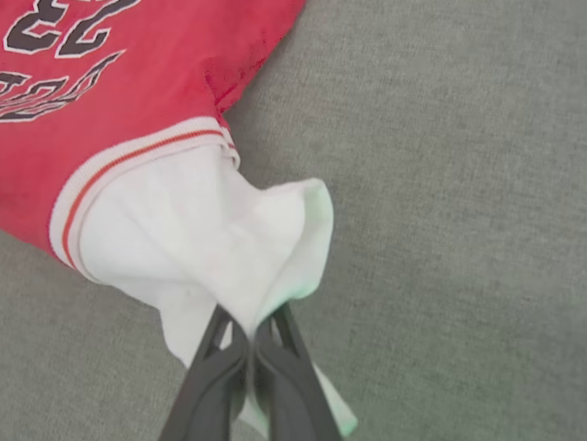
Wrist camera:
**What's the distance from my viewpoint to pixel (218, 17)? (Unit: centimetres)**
~20.3 cm.

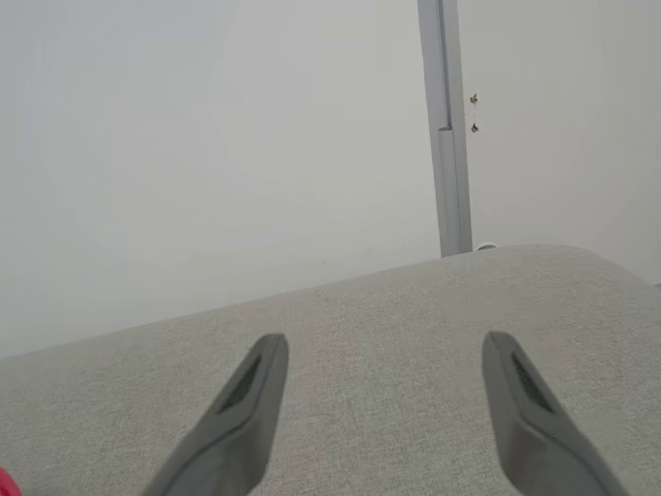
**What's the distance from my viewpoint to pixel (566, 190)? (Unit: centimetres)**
~78.2 cm.

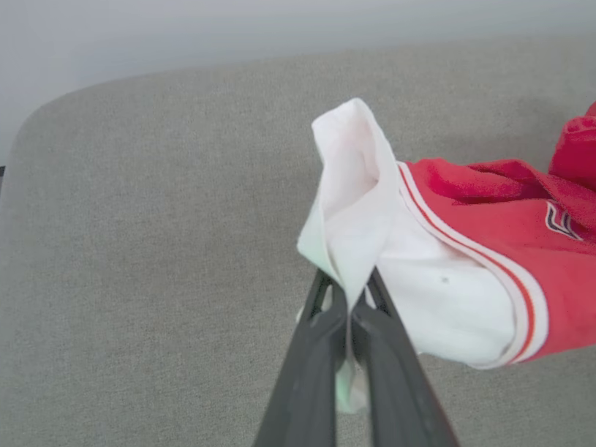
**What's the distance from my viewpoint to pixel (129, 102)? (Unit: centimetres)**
~41.0 cm.

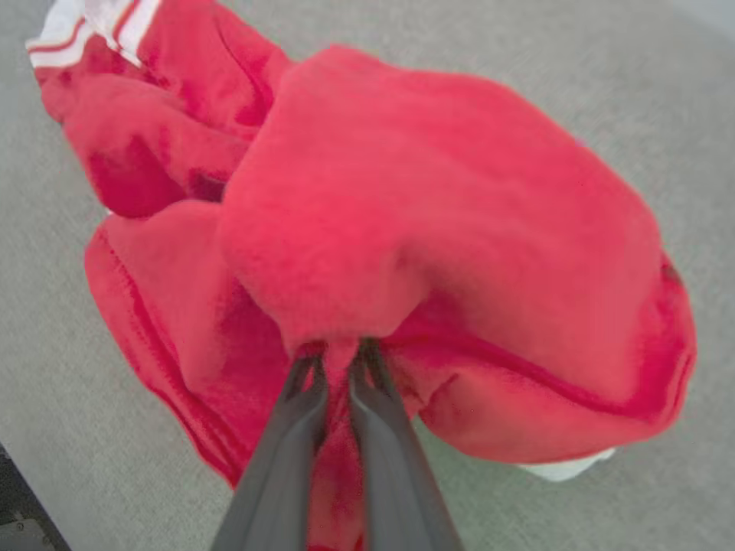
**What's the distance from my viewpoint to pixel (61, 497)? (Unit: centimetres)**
~16.5 cm.

